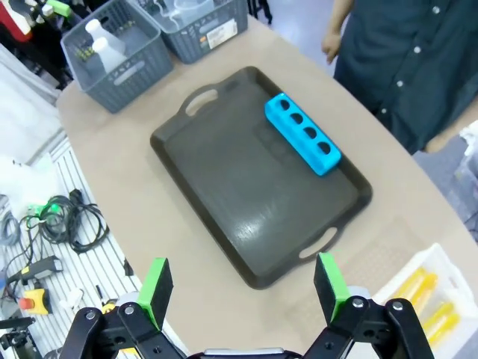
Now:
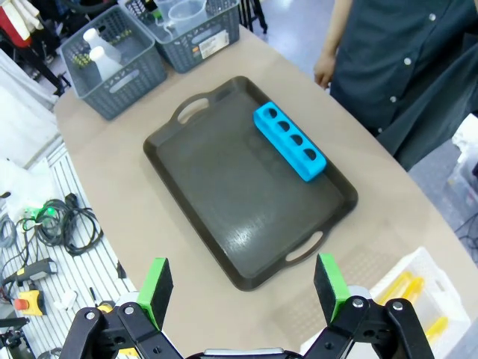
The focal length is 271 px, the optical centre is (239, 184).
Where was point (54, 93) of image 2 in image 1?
[57, 87]
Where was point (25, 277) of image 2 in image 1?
[29, 276]
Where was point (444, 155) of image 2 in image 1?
[451, 148]
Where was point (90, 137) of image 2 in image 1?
[94, 132]
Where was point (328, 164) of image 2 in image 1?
[342, 158]
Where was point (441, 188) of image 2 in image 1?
[448, 181]
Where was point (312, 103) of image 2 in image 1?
[324, 95]
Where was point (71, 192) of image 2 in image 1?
[75, 188]
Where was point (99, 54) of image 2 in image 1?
[103, 45]
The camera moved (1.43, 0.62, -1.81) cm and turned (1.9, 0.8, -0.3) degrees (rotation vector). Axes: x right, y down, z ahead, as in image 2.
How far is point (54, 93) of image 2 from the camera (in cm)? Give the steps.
Same point in image 1: (57, 87)
Lens distortion: too large to triangulate
Depth ≈ 188.3 cm
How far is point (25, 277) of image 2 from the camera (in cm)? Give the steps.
Same point in image 1: (29, 276)
Lens distortion: too large to triangulate
Depth ≈ 62.9 cm
